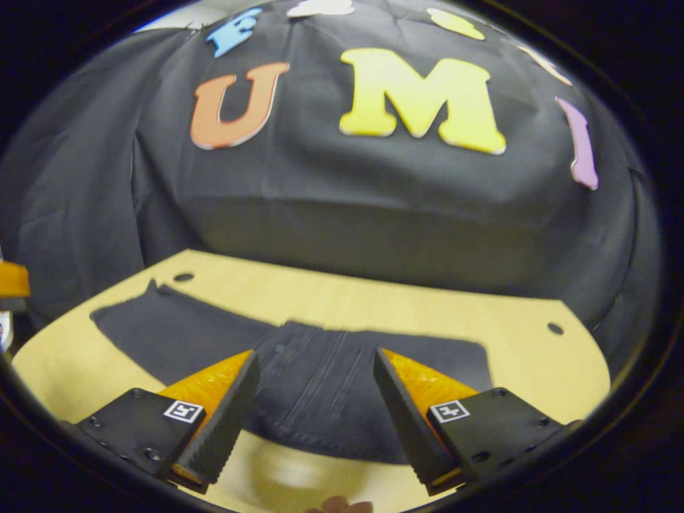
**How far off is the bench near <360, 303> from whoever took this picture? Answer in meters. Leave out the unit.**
0.483

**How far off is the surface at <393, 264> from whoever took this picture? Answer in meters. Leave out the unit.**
0.553

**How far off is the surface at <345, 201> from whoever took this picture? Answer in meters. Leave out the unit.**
0.504

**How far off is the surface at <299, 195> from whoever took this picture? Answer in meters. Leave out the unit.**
0.515

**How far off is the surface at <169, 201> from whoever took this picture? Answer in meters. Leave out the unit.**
0.580

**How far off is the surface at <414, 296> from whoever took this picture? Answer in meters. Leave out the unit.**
0.529

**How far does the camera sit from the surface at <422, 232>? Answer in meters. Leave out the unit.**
0.507

